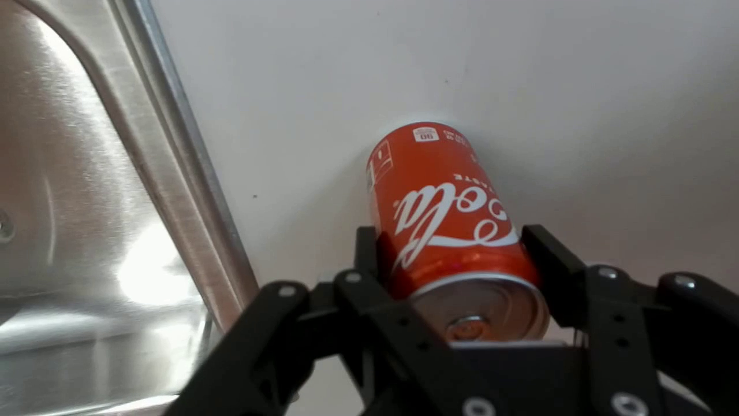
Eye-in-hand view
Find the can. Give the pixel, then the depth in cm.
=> (441,190), 15.8 cm
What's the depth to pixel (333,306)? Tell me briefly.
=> I'd say 11.8 cm.
